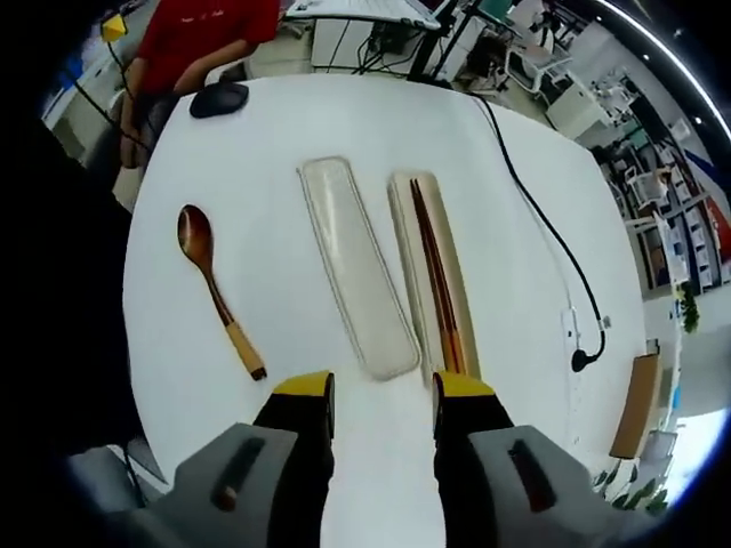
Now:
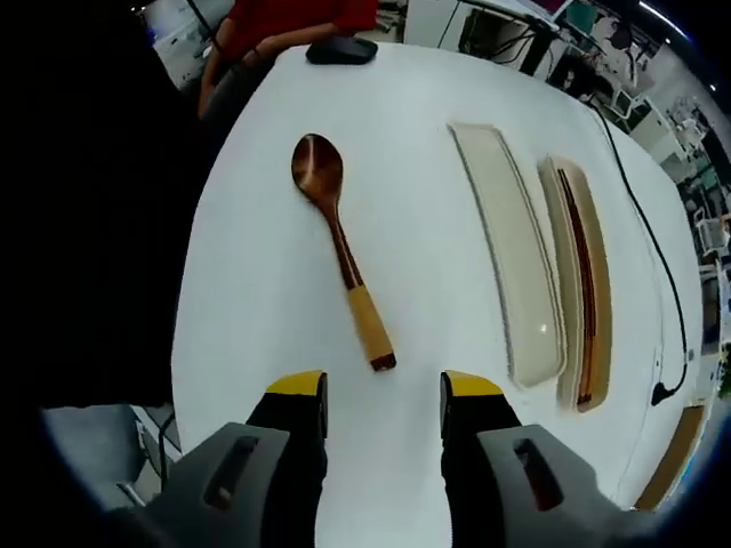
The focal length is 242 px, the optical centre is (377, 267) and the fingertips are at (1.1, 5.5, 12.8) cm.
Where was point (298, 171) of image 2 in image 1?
[182, 238]
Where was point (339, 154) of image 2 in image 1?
[208, 220]
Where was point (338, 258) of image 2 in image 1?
[215, 305]
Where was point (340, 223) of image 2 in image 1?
[213, 277]
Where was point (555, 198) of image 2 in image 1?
[401, 213]
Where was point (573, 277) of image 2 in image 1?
[425, 286]
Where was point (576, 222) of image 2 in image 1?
[426, 230]
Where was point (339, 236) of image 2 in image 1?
[213, 288]
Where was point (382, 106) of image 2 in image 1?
[244, 159]
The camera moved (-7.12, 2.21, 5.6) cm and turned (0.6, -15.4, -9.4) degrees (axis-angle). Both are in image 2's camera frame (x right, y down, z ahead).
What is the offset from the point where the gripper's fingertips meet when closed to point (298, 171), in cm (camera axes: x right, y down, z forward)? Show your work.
Same point in image 1: (182, 238)
Lens distortion: too large to triangulate
Estimated depth ≈ 16.9 cm
Right of the camera ≈ -6.1 cm
Down from the camera ≈ -7.4 cm
From the fingertips = (right, down, depth) − fingertips = (-6.1, -7.4, 16.9) − (1.1, 5.5, 12.8) = (-7.2, -12.9, 4.1) cm
Between the fingers? no
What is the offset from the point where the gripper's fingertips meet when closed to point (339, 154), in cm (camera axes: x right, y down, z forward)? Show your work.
Same point in image 1: (208, 220)
Lens distortion: too large to triangulate
Estimated depth ≈ 17.7 cm
Right of the camera ≈ -3.0 cm
Down from the camera ≈ -9.0 cm
From the fingertips = (right, down, depth) − fingertips = (-3.0, -9.0, 17.7) − (1.1, 5.5, 12.8) = (-4.1, -14.5, 4.9) cm
Between the fingers? no
